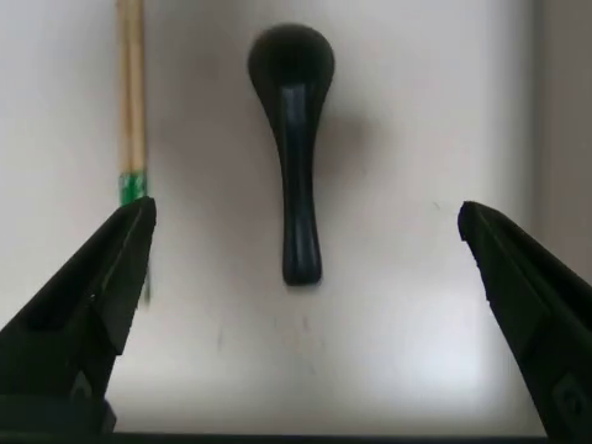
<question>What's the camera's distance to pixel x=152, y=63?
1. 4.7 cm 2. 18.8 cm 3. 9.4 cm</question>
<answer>2</answer>
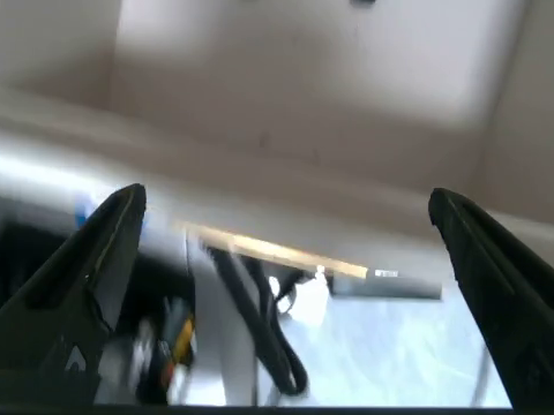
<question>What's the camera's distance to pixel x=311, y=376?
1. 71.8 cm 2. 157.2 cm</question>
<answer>1</answer>
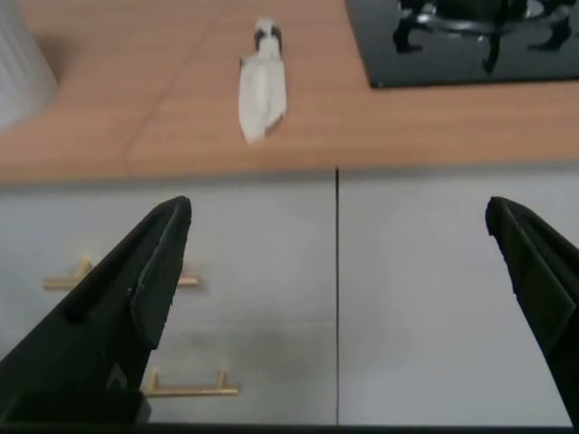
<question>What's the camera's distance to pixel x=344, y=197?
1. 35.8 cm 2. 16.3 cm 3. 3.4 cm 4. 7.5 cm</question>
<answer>1</answer>
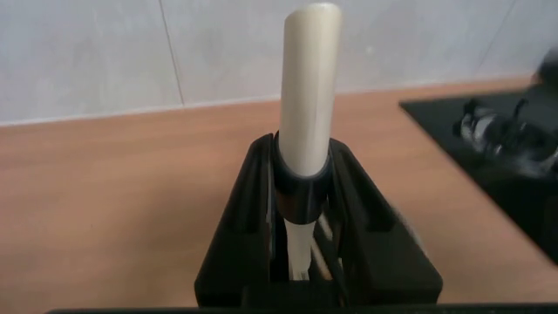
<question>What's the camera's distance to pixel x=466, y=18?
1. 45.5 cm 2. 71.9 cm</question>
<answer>2</answer>
